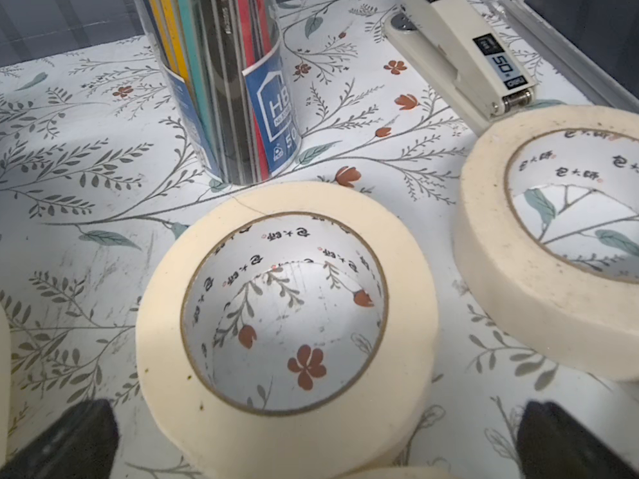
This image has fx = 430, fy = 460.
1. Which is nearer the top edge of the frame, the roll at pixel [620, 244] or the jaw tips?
the roll at pixel [620, 244]
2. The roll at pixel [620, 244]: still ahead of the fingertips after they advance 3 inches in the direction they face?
yes
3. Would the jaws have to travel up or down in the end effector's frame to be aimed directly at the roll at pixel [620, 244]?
down
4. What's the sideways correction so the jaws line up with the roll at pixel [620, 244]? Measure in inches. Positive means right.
+5.6
